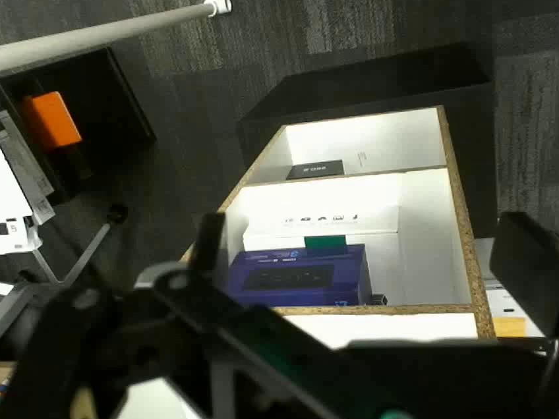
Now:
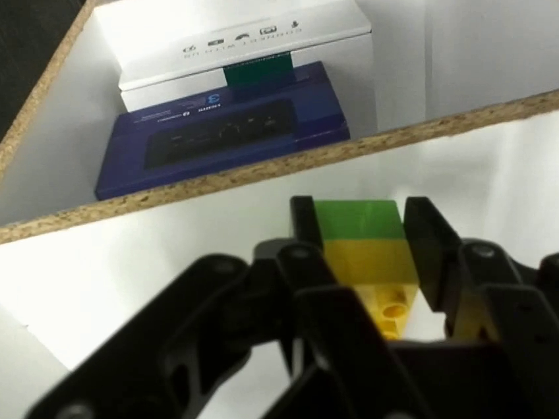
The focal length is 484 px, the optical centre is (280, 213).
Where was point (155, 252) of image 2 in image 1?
hidden
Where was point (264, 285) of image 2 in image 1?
on the gripper
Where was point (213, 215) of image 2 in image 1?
hidden
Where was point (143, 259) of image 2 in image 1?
hidden
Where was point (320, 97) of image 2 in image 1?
[350, 269]
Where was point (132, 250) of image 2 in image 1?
hidden
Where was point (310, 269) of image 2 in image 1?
on the gripper
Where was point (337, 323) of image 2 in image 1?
on the gripper
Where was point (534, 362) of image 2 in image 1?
on the gripper
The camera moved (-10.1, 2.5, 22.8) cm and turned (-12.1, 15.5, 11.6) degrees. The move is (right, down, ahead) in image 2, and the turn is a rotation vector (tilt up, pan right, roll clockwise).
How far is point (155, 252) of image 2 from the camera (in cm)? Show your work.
In image 1: hidden, so can't triangulate
Depth ≈ 19.2 cm
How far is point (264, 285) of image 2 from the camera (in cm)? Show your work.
In image 1: it moves with the camera, so can't triangulate
Depth ≈ 12.0 cm
